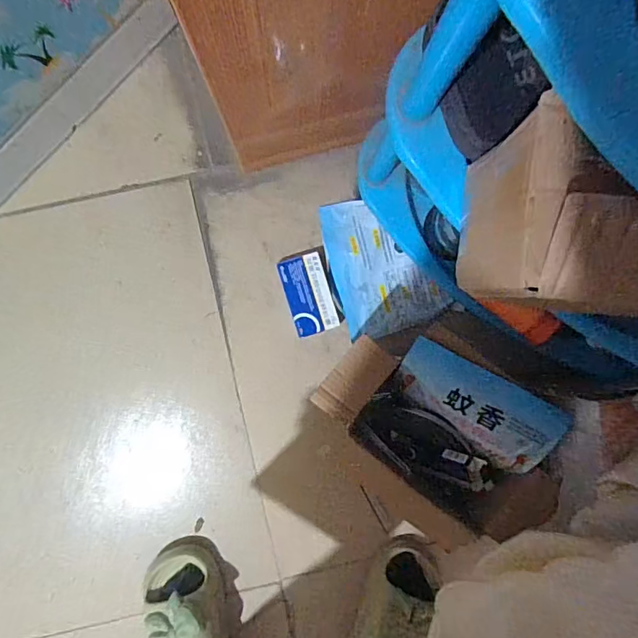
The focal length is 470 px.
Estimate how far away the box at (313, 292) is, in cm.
67.5
